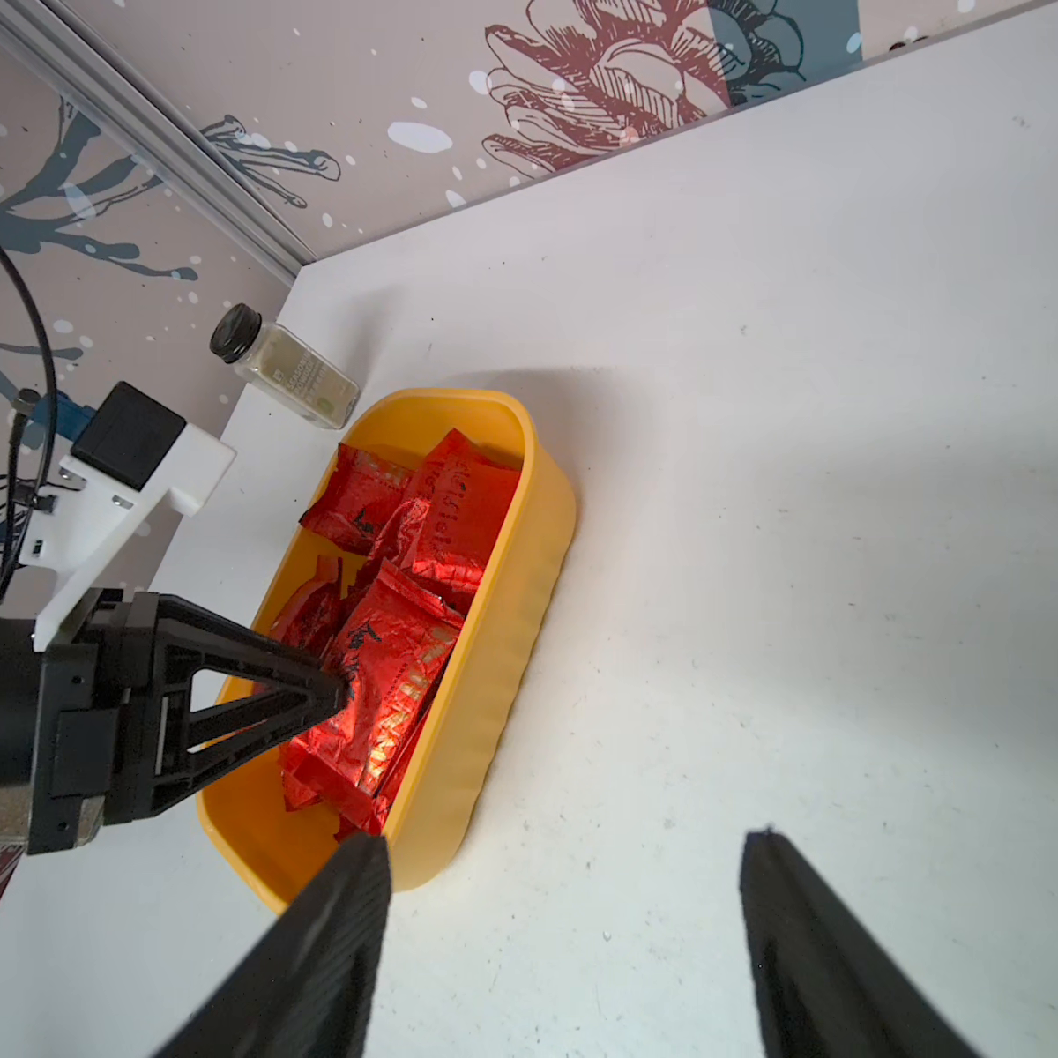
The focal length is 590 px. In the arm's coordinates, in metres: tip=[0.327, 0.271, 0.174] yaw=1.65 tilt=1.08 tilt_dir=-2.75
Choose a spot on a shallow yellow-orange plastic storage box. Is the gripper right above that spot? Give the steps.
Shallow yellow-orange plastic storage box: at (277, 846)
Spot straight below the gripper: (784, 884)
Error right in the image ≈ -0.236 m
Error up in the image ≈ 0.014 m
Image right, in the arm's axes = (cos(yaw), sin(yaw)) = (cos(1.65), sin(1.65)) = (-0.079, 0.997)
Image up, in the arm's axes = (-sin(yaw), cos(yaw)) = (-0.997, -0.079)
Move = error right × image right + error up × image up = -0.236 × (-0.079, 0.997) + 0.014 × (-0.997, -0.079) = (0.005, -0.236) m
Goal = tip + move = (0.327, 0.271) + (0.005, -0.236) = (0.332, 0.035) m
Length of the move = √(0.005² + (-0.236)²) = 0.236 m
Lined up (within 0.02 m)? 0.236 ≥ 0.02, so no
